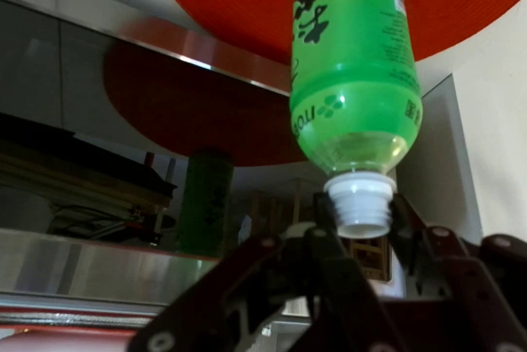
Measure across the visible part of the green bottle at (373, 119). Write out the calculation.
True size ≈ 6.1 cm
Endpoints: (290, 119), (421, 119)
Size in pixels = 421 − 290 = 131 px
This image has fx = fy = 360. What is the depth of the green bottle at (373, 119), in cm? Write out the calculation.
Distance = focal length × true size / size in pixels = 360 × 6.1 / 131 = 16.8 cm
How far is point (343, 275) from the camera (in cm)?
9.6
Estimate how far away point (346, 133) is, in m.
0.156
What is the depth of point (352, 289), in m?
0.091
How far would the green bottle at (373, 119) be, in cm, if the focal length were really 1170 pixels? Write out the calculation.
Distance = focal length × true size / size in pixels = 1170 × 6.1 / 131 = 54.5 cm
